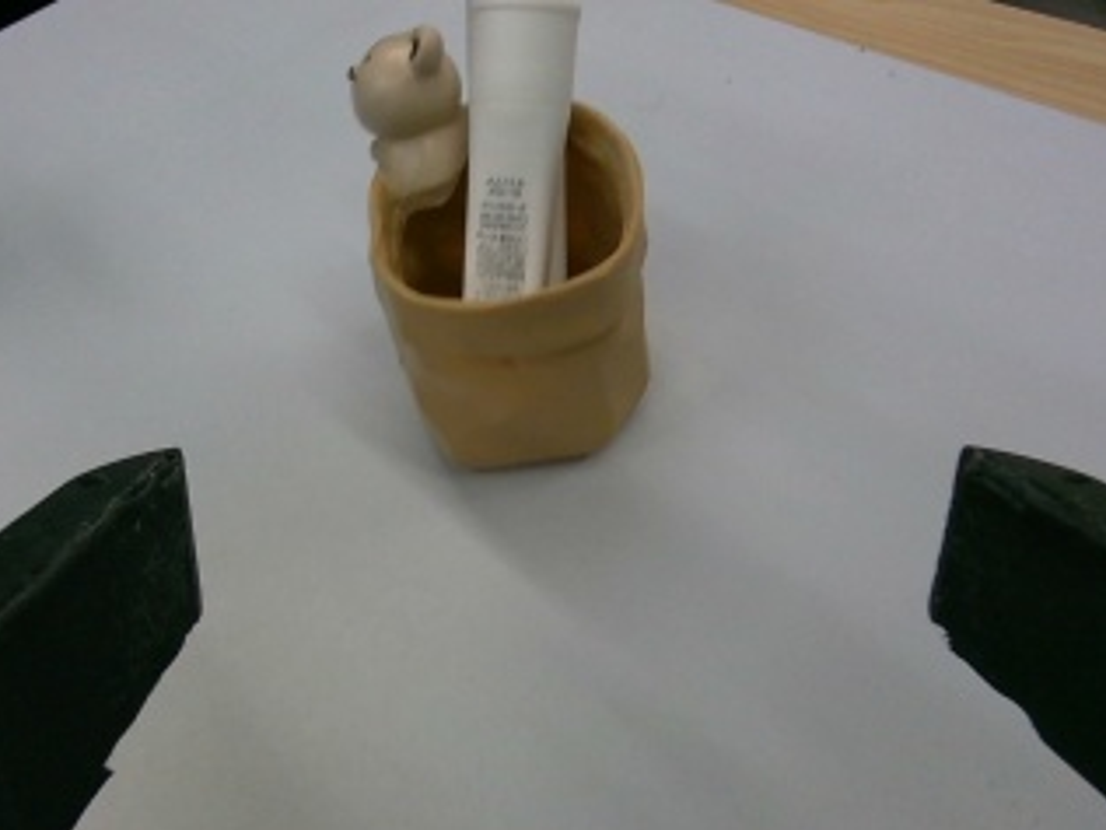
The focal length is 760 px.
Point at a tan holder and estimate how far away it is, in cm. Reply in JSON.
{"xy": [516, 313], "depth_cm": 16.2}
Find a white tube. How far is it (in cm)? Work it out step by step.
Location: (516, 131)
Opposite edges: (472, 149), (566, 151)
Apparent size = sqrt((566 - 472)^2 + (151 - 149)^2) = 94 px
Physical size ≈ 2.3 cm
Depth = focal length * physical size / apparent size = 760 * 2.3 / 94 = 18.6 cm
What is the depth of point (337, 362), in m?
0.26
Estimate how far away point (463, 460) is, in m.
0.22
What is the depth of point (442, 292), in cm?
21.4
